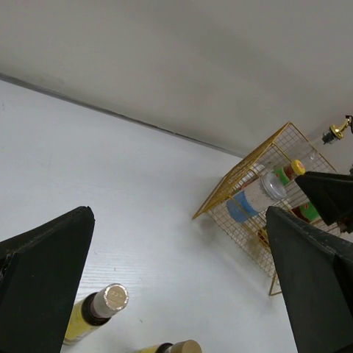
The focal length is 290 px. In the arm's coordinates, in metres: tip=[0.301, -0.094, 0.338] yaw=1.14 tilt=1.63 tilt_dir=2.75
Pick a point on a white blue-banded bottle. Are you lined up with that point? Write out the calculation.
White blue-banded bottle: pixel (241, 207)
Spot straight below the gripper: (30, 345)
Error right in the image ≈ 0.280 m
Error up in the image ≈ 0.260 m
Image right, in the arm's axes = (cos(yaw), sin(yaw)) = (cos(1.14), sin(1.14)) = (0.418, 0.909)
Image up, in the arm's axes = (-sin(yaw), cos(yaw)) = (-0.909, 0.418)
Move = error right * image right + error up * image up = 0.280 * (0.418, 0.909) + 0.260 * (-0.909, 0.418) = (-0.119, 0.363) m
Target = tip + move = (0.301, -0.094) + (-0.119, 0.363) = (0.182, 0.269) m
Length of the move = sqrt((-0.119)^2 + 0.363^2) = 0.382 m
Lined up (within 0.02 m)? 0.382 >= 0.02, so no
